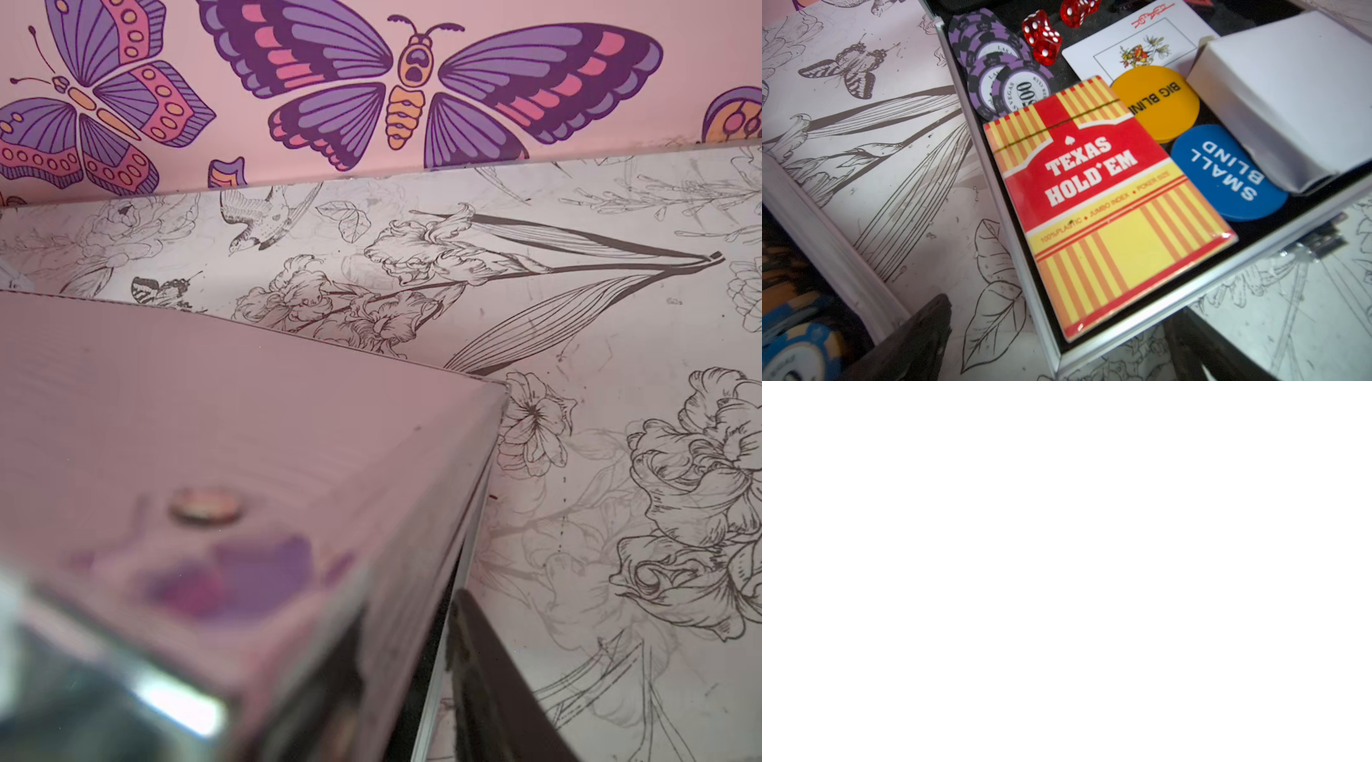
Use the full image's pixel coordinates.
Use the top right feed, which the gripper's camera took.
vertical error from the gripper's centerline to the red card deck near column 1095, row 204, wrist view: up 4.6 centimeters
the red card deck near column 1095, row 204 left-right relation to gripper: right
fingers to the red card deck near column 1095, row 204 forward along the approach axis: 0.6 centimeters
